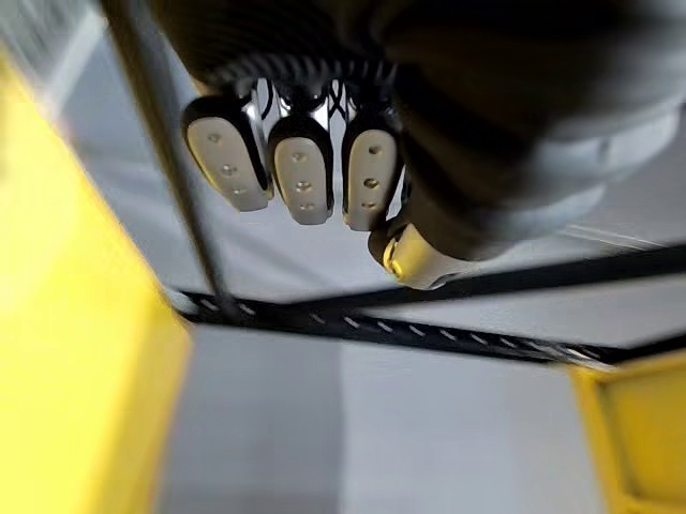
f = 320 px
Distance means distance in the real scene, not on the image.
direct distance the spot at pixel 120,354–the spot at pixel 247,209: 7 inches
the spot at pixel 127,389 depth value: 9 inches
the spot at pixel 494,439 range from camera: 31 inches
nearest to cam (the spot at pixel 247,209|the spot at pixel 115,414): The spot at pixel 247,209
